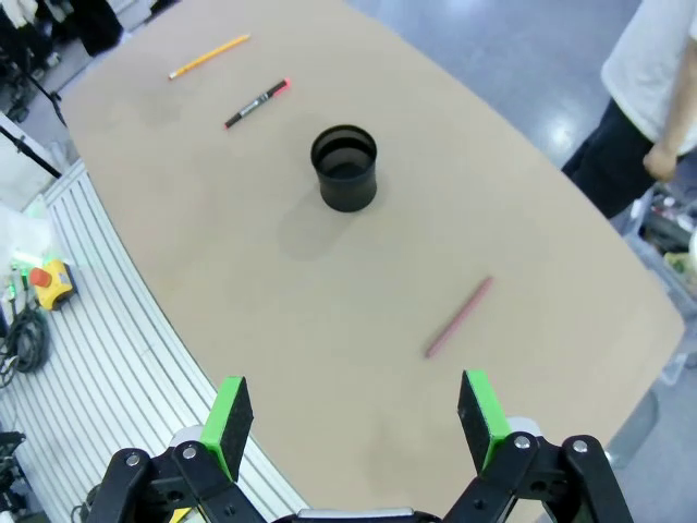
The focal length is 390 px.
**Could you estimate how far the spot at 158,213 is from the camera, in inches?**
22.8 in

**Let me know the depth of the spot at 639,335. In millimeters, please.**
482 mm

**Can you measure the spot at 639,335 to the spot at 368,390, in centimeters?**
42.3 cm

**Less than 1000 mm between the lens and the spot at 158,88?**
yes

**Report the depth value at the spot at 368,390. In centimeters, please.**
49.5 cm

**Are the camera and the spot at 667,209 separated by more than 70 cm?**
yes

